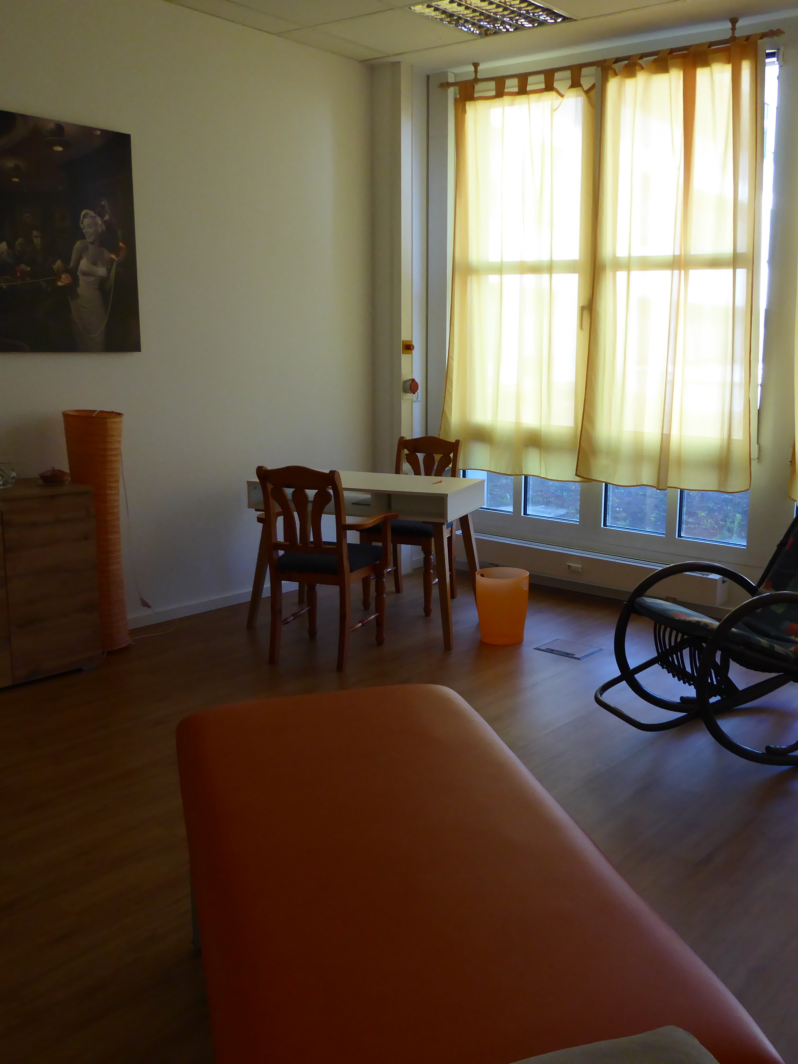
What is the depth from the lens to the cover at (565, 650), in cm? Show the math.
Edges: (536, 646), (601, 650)
Physical size across the line of sight: about 32.7 cm
Apparent size = sqrt((601 - 536)^2 + (650 - 646)^2) = 65 px
Focal length: about 980 px
Distance from the camera = focal length * physical size / apparent size = 980 * 32.7 / 65 = 493.0 cm
